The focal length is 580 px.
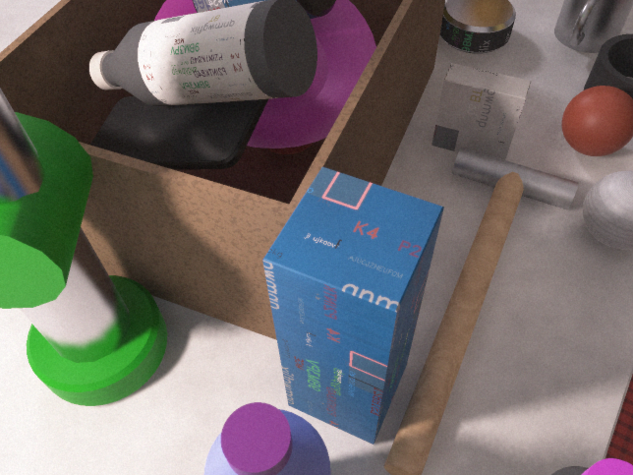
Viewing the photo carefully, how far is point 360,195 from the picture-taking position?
11.86 inches

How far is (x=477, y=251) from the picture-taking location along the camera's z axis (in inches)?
19.08

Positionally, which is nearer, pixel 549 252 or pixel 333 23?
pixel 549 252

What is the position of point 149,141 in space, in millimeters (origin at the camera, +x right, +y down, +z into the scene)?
(-128, -74, 447)

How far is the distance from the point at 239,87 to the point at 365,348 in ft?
0.627

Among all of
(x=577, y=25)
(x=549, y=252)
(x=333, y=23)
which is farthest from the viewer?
(x=577, y=25)

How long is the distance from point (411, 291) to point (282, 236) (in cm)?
7.0

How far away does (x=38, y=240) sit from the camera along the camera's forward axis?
293 mm

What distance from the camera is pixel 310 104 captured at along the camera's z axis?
0.524 meters

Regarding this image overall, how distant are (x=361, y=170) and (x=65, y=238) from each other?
0.227 m

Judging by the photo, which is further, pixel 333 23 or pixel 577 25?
pixel 577 25

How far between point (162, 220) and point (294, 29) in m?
0.152

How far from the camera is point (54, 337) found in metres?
0.390

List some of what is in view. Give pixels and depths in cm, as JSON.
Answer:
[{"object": "ball", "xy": [626, 209], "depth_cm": 46.5}, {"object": "can", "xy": [477, 21], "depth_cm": 66.1}]

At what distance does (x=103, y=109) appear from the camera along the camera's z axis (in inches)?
21.13

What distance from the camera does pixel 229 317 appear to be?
467mm

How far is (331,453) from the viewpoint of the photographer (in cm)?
41.2

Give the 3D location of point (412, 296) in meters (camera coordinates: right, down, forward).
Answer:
(0.050, 0.031, 0.302)
